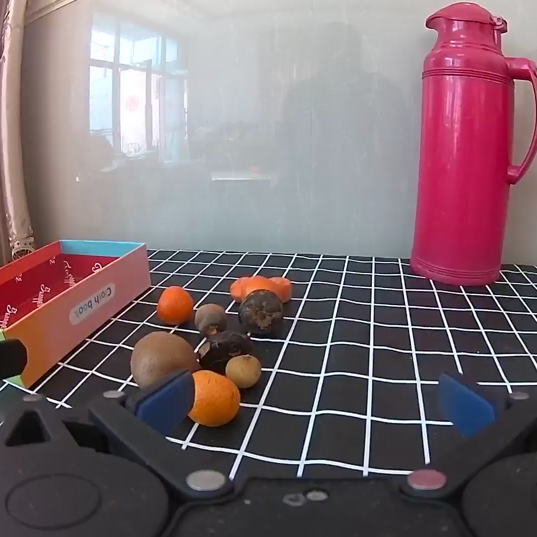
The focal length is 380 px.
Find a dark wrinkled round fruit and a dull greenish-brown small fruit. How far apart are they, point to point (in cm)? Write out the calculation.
Dark wrinkled round fruit: at (260, 308), depth ≈ 34.6 cm
Dull greenish-brown small fruit: at (244, 370), depth ≈ 27.1 cm
Offset across the image ≈ 4.1 cm
Depth offset = 34.6 - 27.1 = 7.5 cm
Straight-line distance = √(offset across the image² + depth offset²) = √(4.1² + 7.5²) = 8.5 cm
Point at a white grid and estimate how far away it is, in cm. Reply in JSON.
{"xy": [400, 308], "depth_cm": 40.9}
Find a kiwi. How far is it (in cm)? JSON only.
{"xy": [160, 354], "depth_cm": 24.7}
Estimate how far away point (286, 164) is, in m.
0.572
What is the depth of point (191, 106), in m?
0.552
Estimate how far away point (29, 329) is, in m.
0.245
